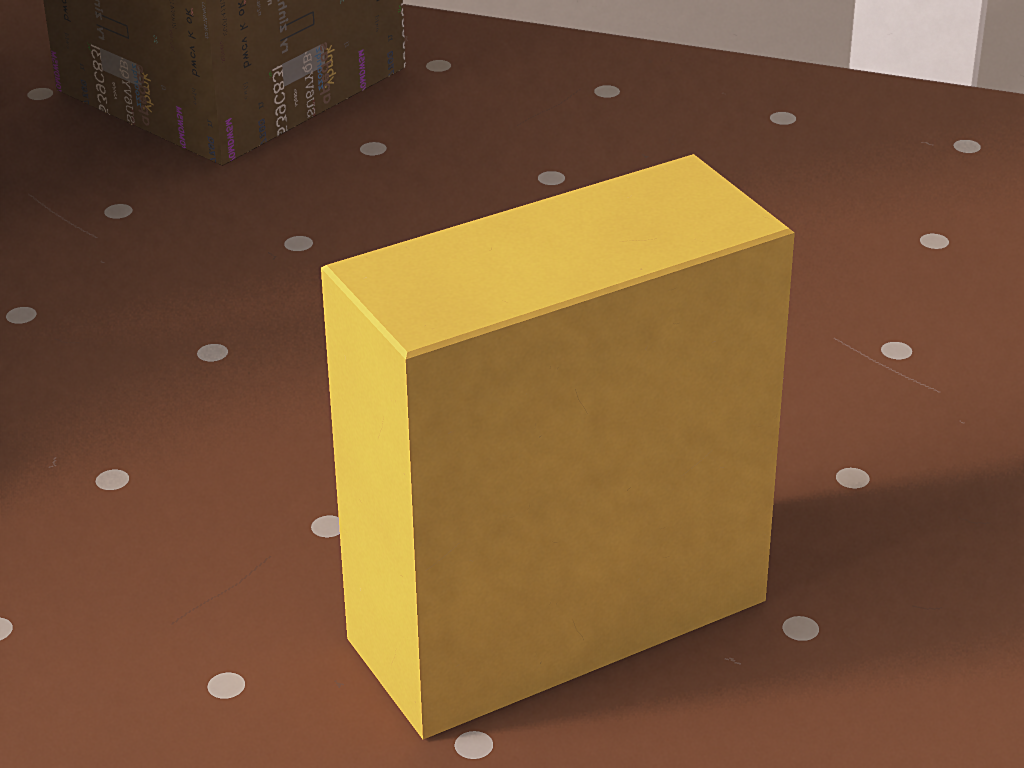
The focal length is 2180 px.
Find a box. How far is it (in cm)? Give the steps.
Pixel: (556, 434)
Endpoints: (338, 512), (782, 379)
Size in pixels = sqrt((782 - 338)**2 + (512 - 379)**2) = 463 px
Real size ~ 9.1 cm
Depth = focal length * real size / size in pixels = 2180 * 9.1 / 463 = 42.8 cm
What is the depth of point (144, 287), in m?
0.561
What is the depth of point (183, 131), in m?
0.615
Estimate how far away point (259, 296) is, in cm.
55.7
